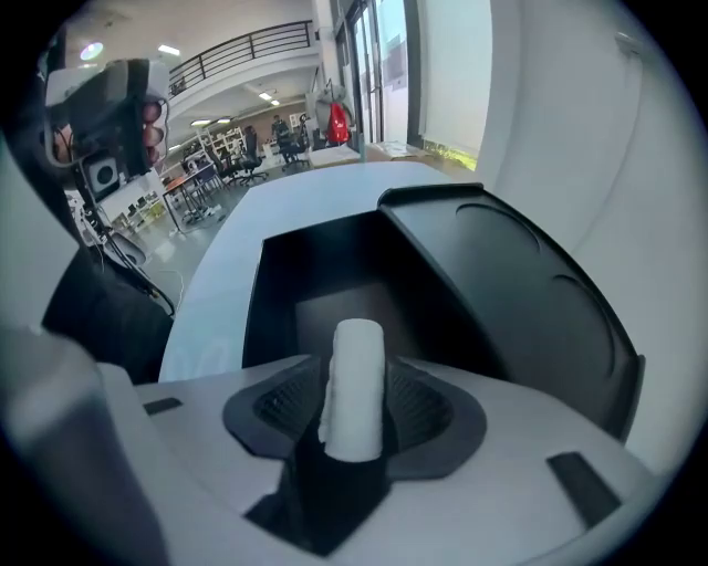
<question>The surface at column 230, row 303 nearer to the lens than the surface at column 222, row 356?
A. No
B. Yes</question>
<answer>A</answer>
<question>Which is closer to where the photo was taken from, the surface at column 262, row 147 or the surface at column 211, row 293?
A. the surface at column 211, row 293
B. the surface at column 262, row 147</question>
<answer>A</answer>
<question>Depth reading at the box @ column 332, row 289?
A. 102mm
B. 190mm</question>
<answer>B</answer>
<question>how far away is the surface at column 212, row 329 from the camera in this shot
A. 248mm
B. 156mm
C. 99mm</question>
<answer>B</answer>
